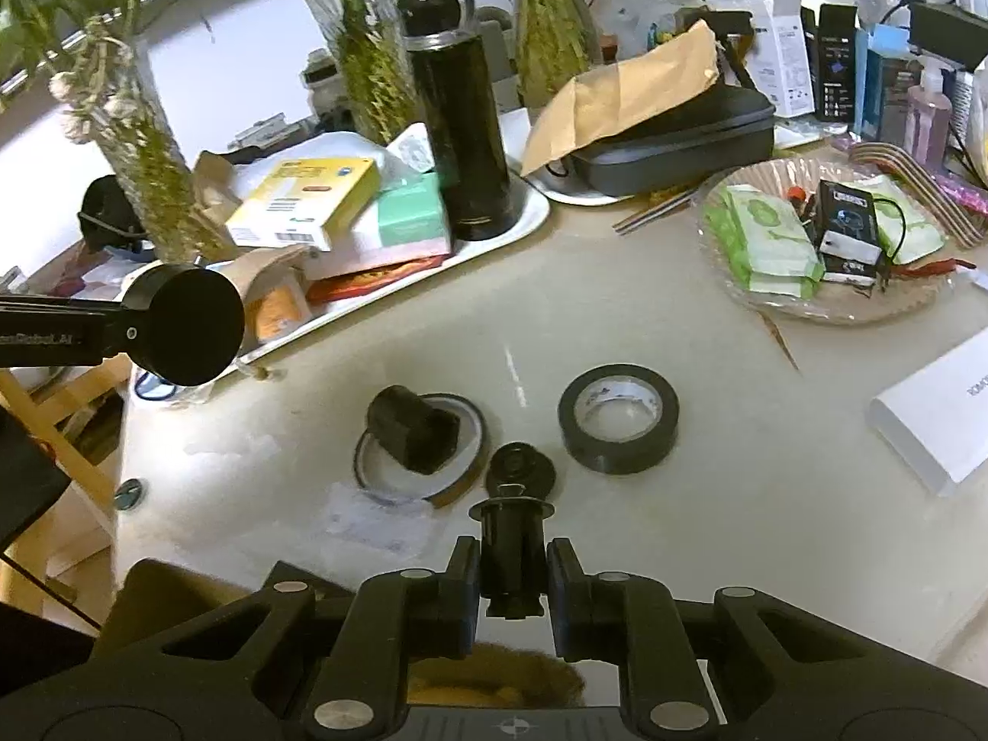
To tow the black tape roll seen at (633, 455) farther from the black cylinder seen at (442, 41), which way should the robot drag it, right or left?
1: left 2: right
2
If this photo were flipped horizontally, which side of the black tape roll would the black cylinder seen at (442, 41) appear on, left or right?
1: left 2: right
2
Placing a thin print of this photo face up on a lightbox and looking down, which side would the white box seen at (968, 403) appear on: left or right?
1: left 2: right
2
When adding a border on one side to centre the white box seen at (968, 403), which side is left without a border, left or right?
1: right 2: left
2
